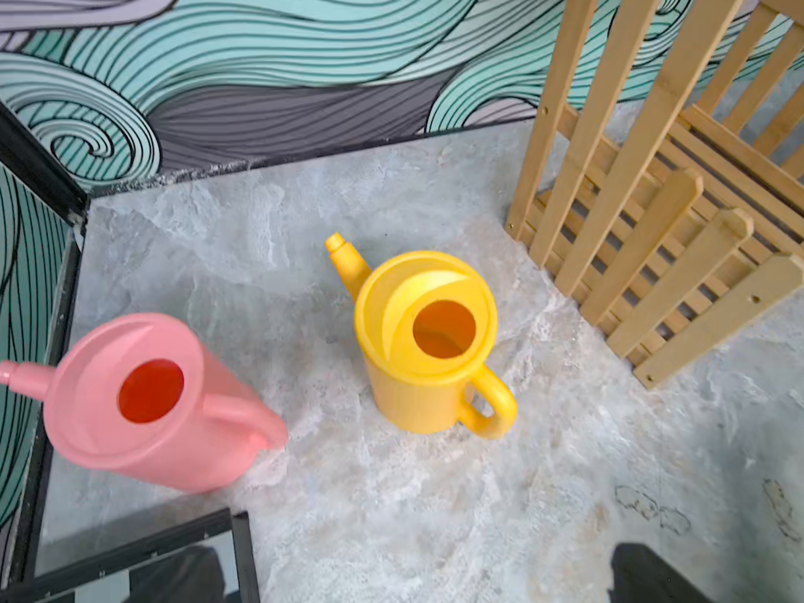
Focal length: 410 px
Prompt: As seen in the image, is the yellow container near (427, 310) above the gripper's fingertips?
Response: yes

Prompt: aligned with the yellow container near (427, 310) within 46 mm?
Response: yes

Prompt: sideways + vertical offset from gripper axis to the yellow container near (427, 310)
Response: 9 mm to the right, then 23 mm down

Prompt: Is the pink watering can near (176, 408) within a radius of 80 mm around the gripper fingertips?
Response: no

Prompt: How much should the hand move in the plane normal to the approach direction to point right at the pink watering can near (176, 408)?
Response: 141 mm to the left, then 59 mm down

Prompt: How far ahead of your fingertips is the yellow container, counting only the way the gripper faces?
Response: 188 mm

